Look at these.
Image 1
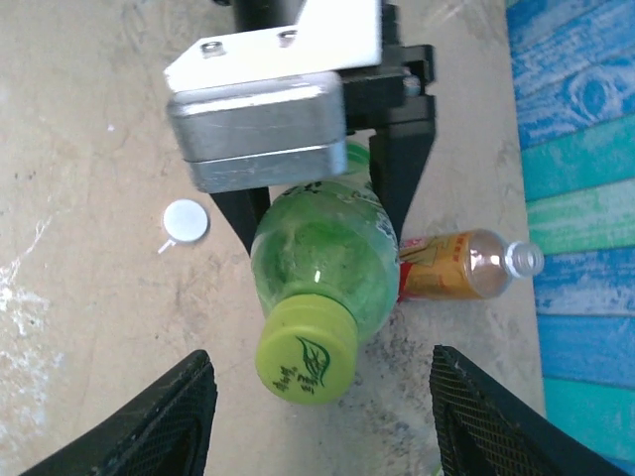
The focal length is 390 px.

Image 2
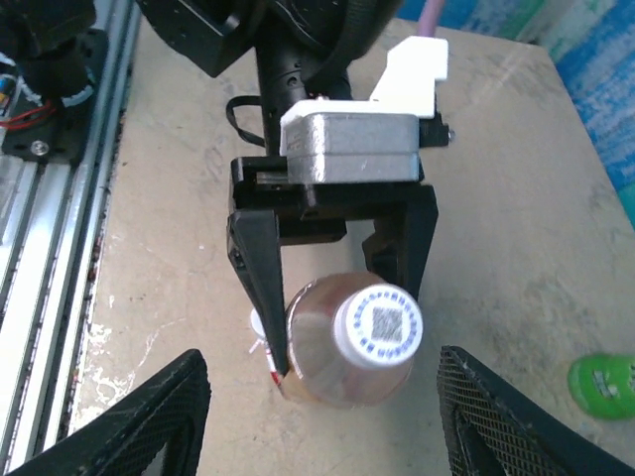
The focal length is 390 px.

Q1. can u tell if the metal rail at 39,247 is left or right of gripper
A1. Left

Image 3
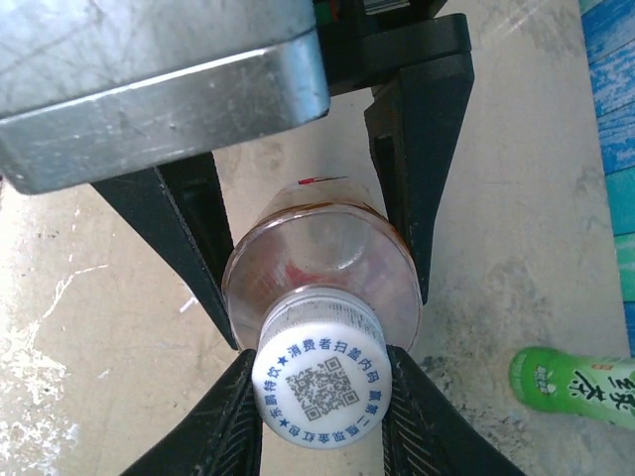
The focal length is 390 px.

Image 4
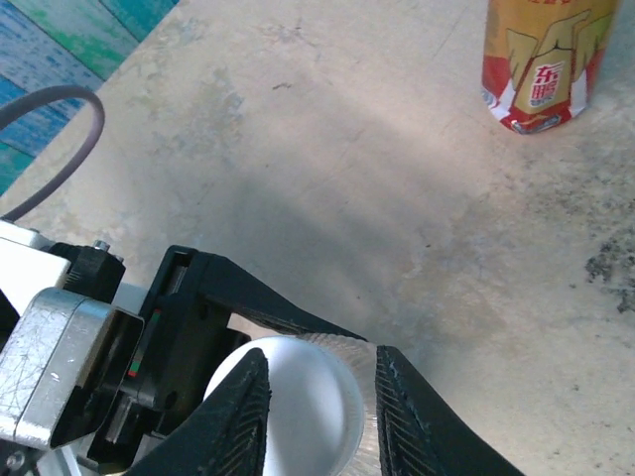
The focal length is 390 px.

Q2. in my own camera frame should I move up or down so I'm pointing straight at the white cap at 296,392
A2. Down

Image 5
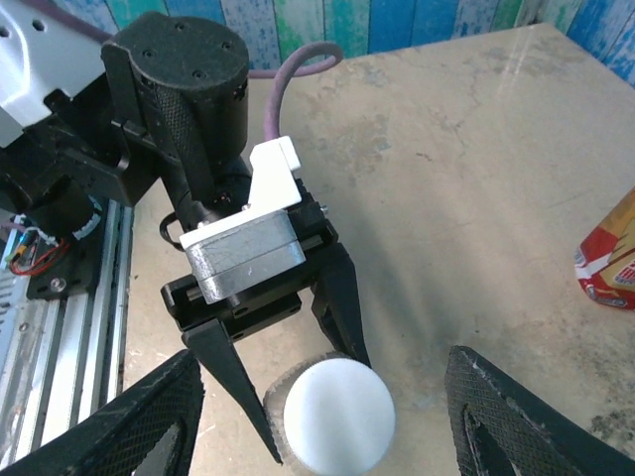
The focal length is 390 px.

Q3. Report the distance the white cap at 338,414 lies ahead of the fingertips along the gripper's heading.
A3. 2.0 cm

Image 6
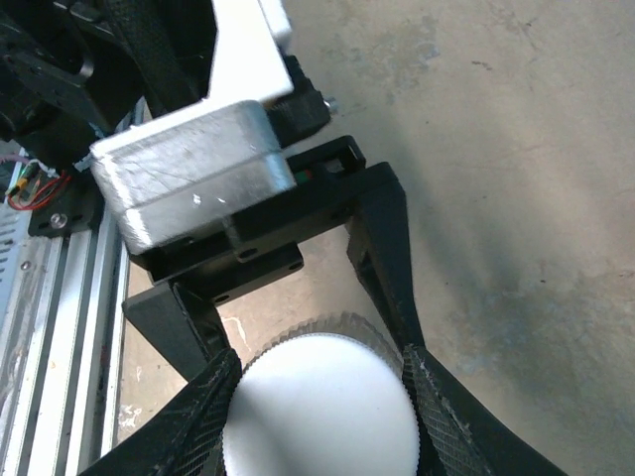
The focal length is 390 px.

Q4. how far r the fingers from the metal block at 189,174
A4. 5.6 cm

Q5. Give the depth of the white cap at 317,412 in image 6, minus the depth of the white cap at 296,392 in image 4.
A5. -3.0 cm

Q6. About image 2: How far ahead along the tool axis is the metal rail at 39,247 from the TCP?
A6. 23.9 cm

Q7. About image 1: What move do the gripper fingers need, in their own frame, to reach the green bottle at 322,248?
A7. 0.0 cm left, 0.6 cm up, 4.9 cm forward

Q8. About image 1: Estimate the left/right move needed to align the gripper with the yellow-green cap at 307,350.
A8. 0.5 cm left

